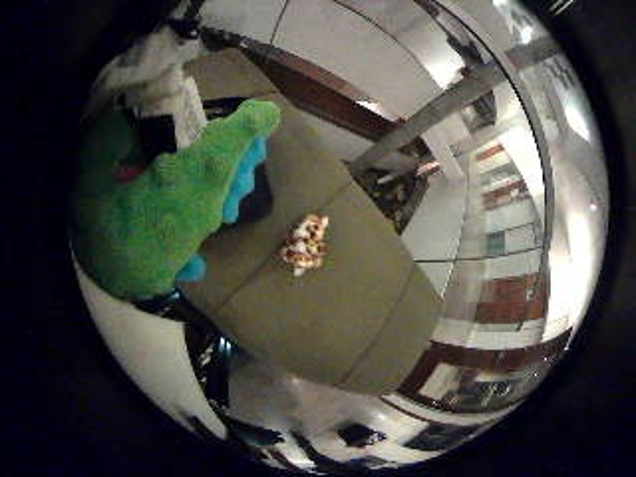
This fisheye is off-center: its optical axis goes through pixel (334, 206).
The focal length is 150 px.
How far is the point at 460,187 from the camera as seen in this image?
11.713 ft

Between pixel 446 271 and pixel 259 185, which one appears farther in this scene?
pixel 446 271

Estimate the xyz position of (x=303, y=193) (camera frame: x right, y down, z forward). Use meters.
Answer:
(-0.119, -0.034, 0.518)

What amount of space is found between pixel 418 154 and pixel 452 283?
528.1 centimetres

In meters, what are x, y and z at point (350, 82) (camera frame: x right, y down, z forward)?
(0.356, -3.092, 3.142)

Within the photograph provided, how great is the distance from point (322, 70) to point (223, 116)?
16.768ft

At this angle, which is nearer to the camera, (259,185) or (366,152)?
(259,185)

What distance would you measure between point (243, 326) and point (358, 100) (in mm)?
5994

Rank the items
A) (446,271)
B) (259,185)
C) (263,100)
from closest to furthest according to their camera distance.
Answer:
(259,185) < (263,100) < (446,271)

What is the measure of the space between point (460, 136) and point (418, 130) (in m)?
2.034

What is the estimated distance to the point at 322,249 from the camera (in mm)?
401

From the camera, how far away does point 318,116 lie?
3963mm

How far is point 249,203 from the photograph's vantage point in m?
0.407

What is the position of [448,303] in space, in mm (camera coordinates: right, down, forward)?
(1608, 1439, 1554)

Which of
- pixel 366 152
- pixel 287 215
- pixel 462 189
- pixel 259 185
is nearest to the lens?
pixel 259 185

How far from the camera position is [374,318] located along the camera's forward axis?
0.521 m

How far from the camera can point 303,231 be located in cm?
41.6

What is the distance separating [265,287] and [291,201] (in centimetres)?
28.2

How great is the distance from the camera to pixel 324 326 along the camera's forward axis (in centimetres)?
42.1

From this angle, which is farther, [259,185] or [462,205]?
[462,205]

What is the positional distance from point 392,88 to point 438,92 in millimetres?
1264

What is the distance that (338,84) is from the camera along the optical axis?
13.568ft

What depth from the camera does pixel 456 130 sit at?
3.941 m
